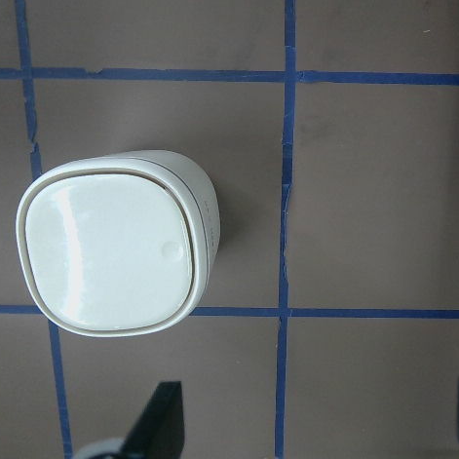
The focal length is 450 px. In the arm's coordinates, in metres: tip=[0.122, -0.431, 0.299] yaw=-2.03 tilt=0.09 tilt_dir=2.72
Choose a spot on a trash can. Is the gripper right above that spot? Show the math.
Trash can: at (116, 249)
Spot straight below the gripper: (295, 227)
Offset right in the image ~ -0.130 m
Offset up in the image ~ 0.012 m, ignoring height (the point only appears below the landing spot because of the viewpoint)
Image right, in the arm's axes = (cos(yaw), sin(yaw)) = (cos(-2.03), sin(-2.03)) = (-0.443, -0.896)
Image up, in the arm's axes = (-sin(yaw), cos(yaw)) = (0.896, -0.443)
Move = offset right * image right + offset up * image up = -0.130 * (-0.443, -0.896) + 0.012 * (0.896, -0.443) = (0.068, 0.111) m
New position = tip + move = (0.122, -0.431) + (0.068, 0.111) = (0.190, -0.320) m
Length of the move = sqrt(0.068**2 + 0.111**2) = 0.130 m
Lined up (within 0.02 m)? 0.130 >= 0.02, so no
